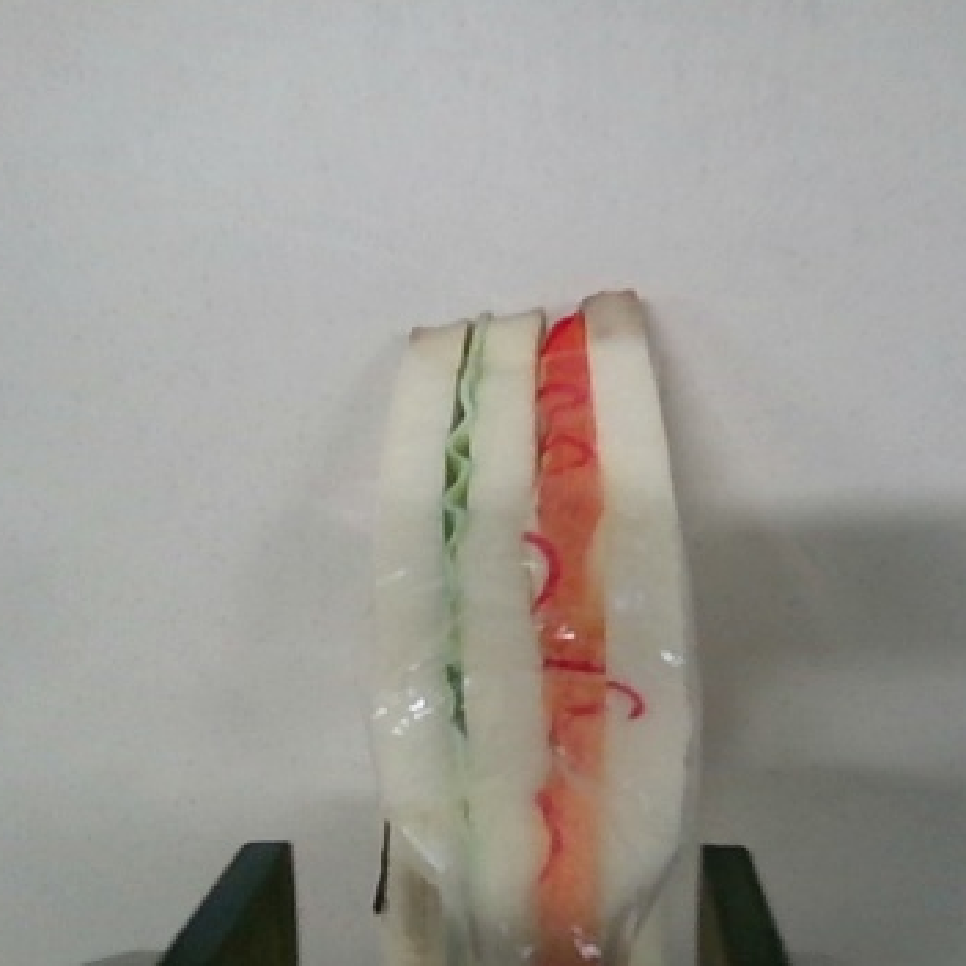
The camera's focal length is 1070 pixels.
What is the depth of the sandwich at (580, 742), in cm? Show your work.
True size: about 4.7 cm
Edge pixels: (374, 742), (698, 742)
Apparent size = 698 - 374 = 324 px
Depth = focal length * true size / apparent size = 1070 * 4.7 / 324 = 15.5 cm
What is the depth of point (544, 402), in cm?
17.7
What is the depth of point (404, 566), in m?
0.162
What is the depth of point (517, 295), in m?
0.208
